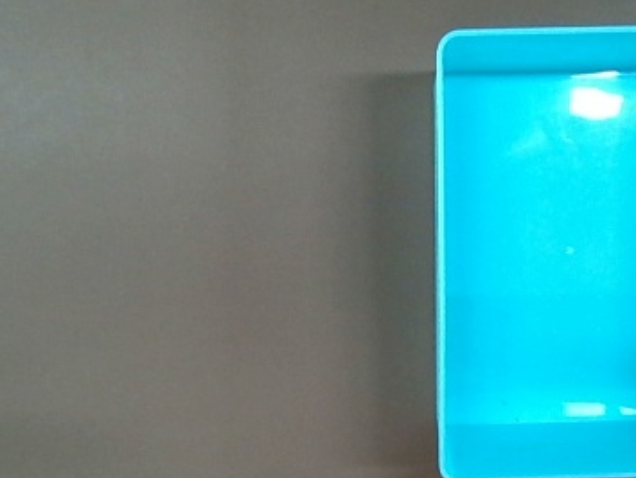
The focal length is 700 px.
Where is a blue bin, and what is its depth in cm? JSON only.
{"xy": [611, 159], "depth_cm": 56.9}
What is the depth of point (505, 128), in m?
0.564
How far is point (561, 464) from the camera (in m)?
0.530
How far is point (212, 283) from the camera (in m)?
0.583
